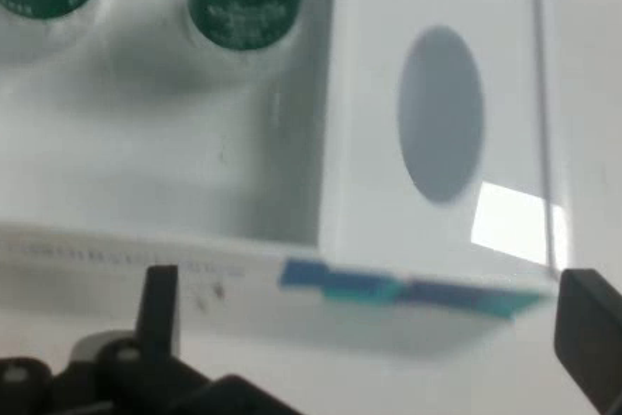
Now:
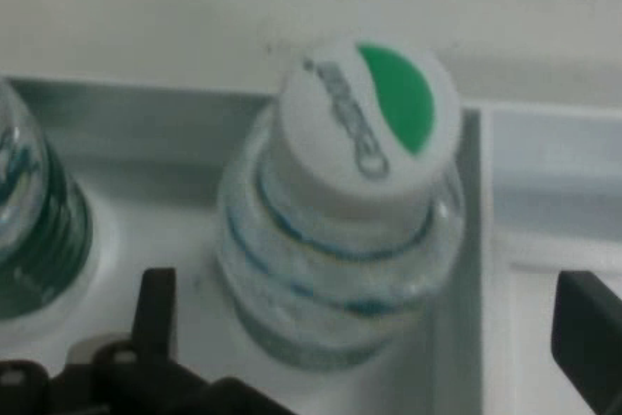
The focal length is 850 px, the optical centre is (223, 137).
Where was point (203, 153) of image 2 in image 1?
out of view
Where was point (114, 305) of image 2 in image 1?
[111, 35]
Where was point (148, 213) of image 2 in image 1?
out of view
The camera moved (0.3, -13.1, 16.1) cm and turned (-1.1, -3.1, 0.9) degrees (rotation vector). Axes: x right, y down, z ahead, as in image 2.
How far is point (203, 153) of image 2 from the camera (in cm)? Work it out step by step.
Same point in image 1: out of view, so can't triangulate
Depth by eye ≈ 32.9 cm
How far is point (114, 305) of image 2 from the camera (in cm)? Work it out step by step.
Same point in image 1: (111, 35)
Lens distortion: small
Without the rotation = (111, 35) rotated by (1.1, 3.1, -0.9) degrees = (156, 20)
Shift in y = 20 - 305 = -285 px
Pixels from centre = 20 - 137 = -117 px
Depth = (focal length × move down - pixels from centre × move ahead) / shift = (850 × (-13.1) - (-117) × 16.1) / (-285) = (-11135 - (-1883.7)) / (-285) = -9251.3 / (-285) = 32.5 cm
